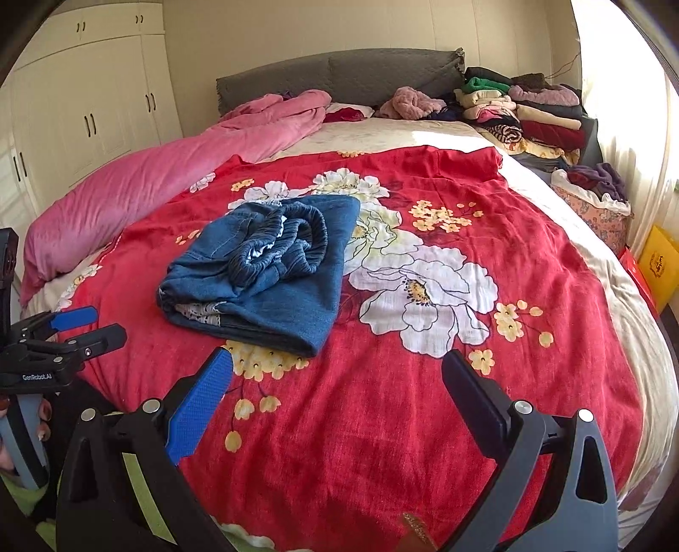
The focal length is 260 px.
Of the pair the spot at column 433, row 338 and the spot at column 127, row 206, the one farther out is the spot at column 127, row 206.
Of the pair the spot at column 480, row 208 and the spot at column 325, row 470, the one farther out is the spot at column 480, row 208.
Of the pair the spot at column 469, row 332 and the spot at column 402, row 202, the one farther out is the spot at column 402, row 202.
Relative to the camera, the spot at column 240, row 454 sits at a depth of 0.147 m.
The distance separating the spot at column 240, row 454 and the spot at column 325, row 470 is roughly 0.063 m.
